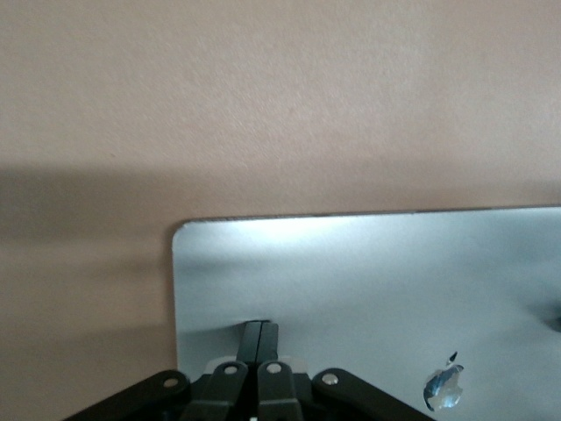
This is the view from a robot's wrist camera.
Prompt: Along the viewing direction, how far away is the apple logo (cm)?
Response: 21.3

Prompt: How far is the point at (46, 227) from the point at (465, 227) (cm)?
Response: 20.9

